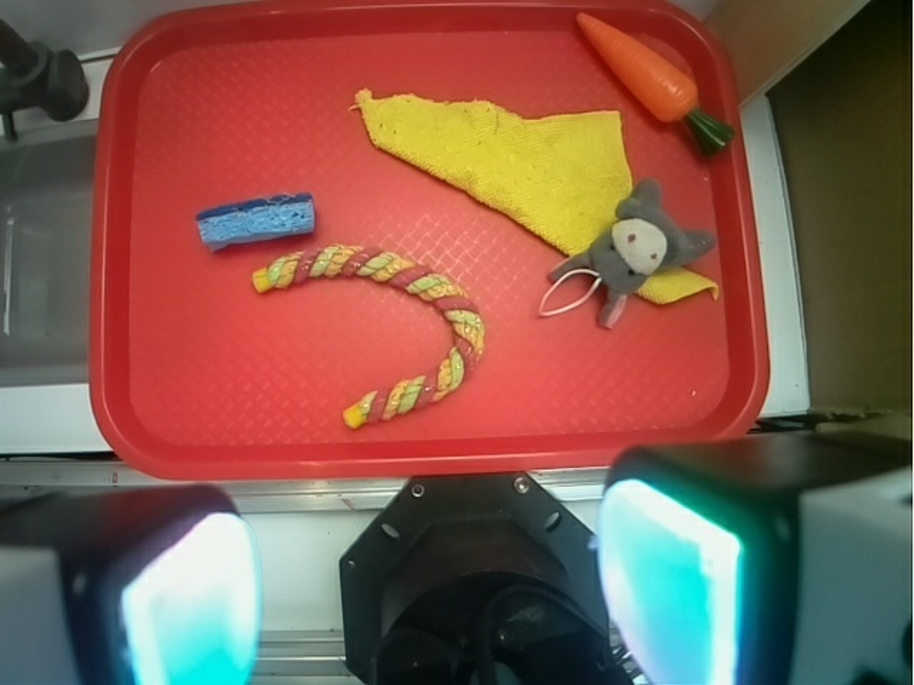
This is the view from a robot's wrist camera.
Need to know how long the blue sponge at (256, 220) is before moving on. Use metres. ~0.066 metres.
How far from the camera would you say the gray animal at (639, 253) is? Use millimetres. ~248 millimetres.
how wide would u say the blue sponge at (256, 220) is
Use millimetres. ~23 millimetres.
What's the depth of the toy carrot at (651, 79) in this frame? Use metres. ~0.282 metres.
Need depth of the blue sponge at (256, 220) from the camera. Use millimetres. ~264 millimetres.
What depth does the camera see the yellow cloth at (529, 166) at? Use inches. ~11.2 inches.
